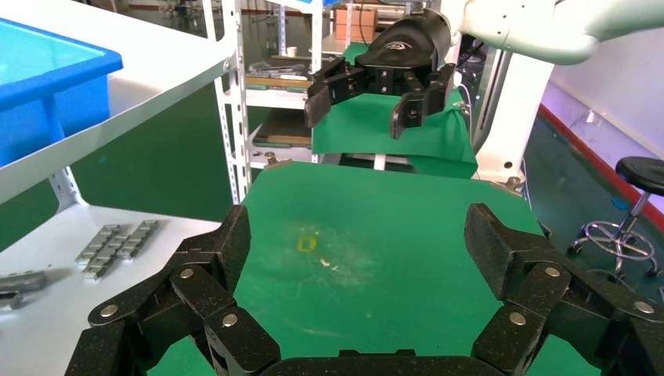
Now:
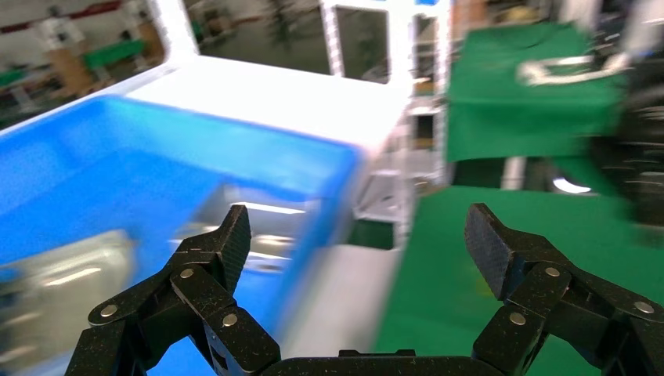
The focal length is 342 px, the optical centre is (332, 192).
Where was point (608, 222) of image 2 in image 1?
[419, 191]
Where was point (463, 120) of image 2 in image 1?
[333, 115]
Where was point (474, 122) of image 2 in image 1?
[342, 119]
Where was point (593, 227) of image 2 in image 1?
[407, 195]
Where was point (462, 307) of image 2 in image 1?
[277, 258]
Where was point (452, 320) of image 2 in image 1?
[264, 270]
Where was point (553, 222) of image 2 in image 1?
[377, 190]
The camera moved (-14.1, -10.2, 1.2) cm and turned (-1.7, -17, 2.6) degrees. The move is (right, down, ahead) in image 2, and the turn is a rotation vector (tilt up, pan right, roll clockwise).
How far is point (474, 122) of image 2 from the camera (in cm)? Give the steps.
Match in image 1: (342, 119)
Lens distortion: small
Corrected for the turn = (342, 119) rotated by (1.7, 17, -2.6) degrees = (444, 101)
Disparity in x = 444 − 474 = -30 px
Pixels from centre = 444 − 332 = 112 px
Depth = (focal length × move right − pixels from centre × move ahead) / disparity = (342 × (-14.1) − 112 × 1.2) / (-30) = (-4822.2 − 134.4) / (-30) = -4956.6 / (-30) = 165.2 cm
